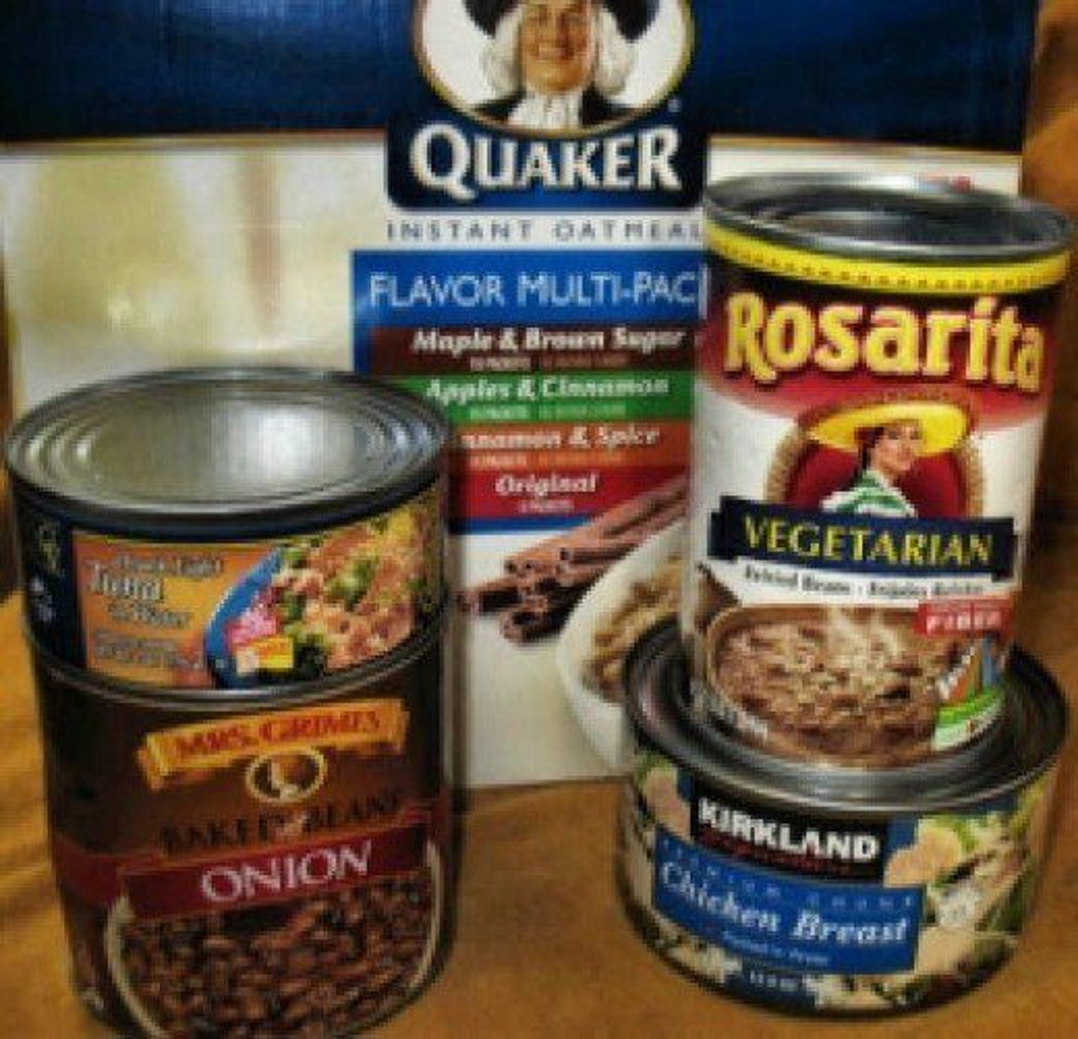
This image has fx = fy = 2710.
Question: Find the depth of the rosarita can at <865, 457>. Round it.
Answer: 57 centimeters

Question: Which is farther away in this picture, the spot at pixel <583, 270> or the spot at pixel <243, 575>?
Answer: the spot at pixel <583, 270>

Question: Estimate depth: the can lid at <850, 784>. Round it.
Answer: 59 centimeters

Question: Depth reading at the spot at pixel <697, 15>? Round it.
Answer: 62 centimeters

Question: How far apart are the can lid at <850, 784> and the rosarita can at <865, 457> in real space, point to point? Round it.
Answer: 8 centimeters

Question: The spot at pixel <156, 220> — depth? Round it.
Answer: 62 centimeters

